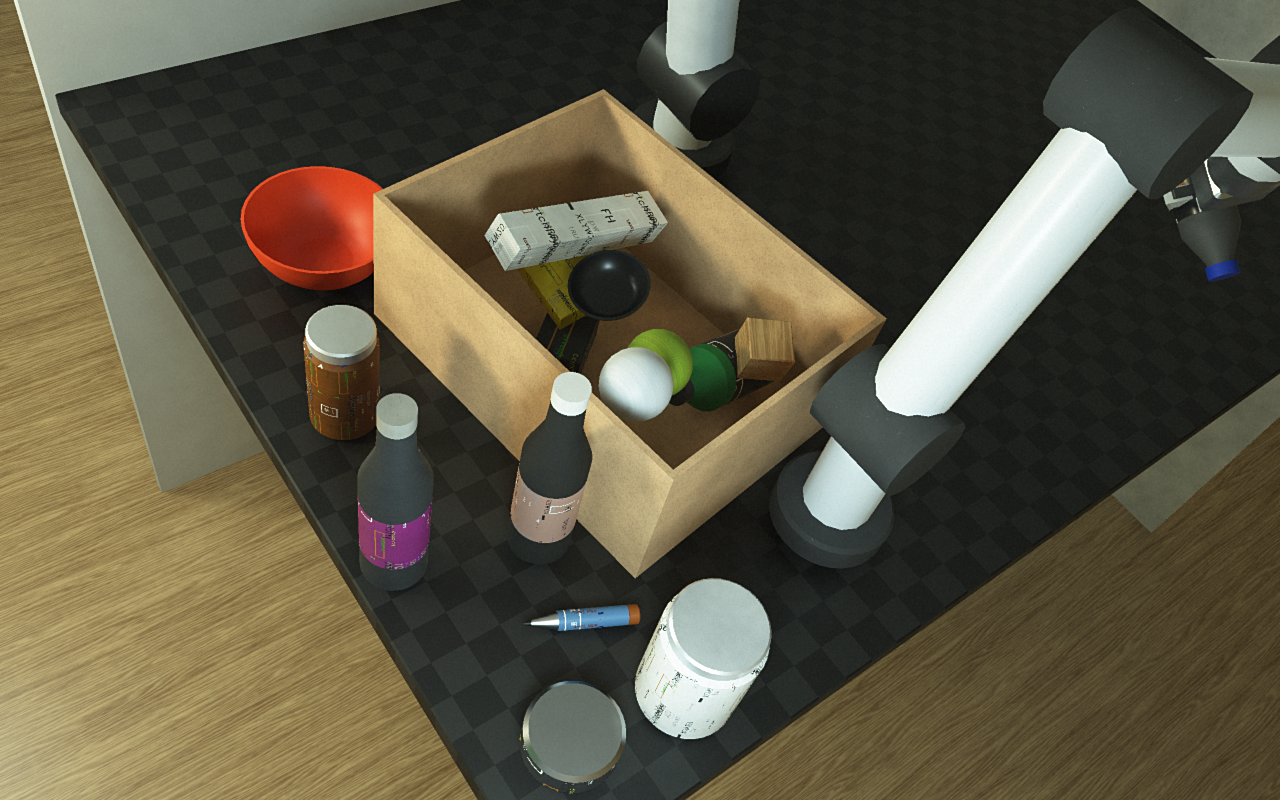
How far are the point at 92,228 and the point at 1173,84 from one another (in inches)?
50.32

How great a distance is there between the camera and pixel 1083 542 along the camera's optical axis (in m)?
2.241

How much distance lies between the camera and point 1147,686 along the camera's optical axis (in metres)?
2.061

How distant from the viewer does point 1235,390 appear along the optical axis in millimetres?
1328

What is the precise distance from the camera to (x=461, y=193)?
110.4 centimetres

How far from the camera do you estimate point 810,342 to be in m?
1.126

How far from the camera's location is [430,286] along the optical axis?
102.5 centimetres

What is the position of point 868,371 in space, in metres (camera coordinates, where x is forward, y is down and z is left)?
(0.941, -0.025, -0.198)

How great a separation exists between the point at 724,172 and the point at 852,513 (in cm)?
55.0

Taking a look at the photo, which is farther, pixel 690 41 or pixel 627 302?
pixel 690 41

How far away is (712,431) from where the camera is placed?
1135 millimetres

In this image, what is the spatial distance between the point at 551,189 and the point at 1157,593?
1.629 metres

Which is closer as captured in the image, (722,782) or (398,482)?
(398,482)

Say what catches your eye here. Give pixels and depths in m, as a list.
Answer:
- bowl (313,226): 1.195 m
- bottle (552,475): 0.894 m

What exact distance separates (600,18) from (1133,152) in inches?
38.09

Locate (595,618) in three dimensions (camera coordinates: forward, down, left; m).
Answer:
(0.966, 0.194, 0.040)

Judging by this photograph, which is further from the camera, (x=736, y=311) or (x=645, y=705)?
(x=736, y=311)

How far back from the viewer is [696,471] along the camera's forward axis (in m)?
0.918
